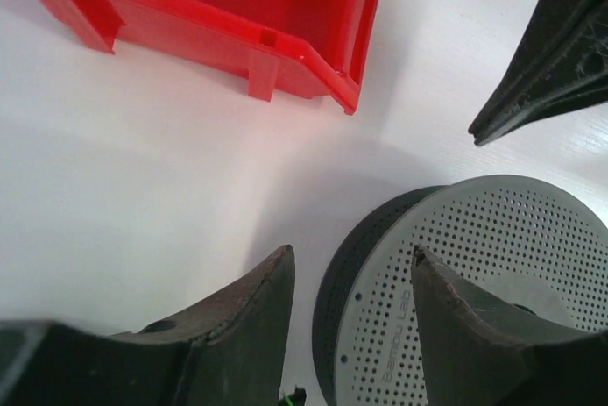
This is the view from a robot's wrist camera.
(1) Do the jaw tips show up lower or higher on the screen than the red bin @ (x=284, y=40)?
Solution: lower
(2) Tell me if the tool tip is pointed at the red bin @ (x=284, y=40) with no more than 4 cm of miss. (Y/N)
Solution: N
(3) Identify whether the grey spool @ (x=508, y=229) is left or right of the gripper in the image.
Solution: right
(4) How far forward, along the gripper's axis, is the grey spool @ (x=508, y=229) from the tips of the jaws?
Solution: approximately 4.0 cm
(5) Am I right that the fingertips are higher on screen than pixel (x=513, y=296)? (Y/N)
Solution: Y
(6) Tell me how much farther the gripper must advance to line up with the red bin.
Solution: approximately 7.8 cm
